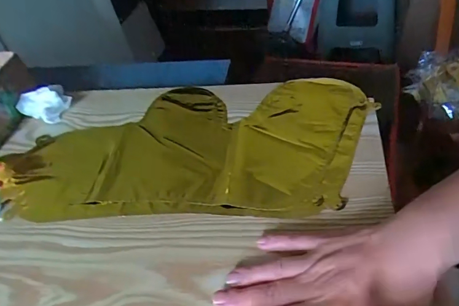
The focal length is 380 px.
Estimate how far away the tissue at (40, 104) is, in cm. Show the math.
Edges: (16, 104), (71, 104)
Physical span ≈ 7.4 cm
Apparent span = 71 - 16 = 55 px
Distance = focal length × physical span / apparent span = 380 × 7.4 / 55 = 51.1 cm
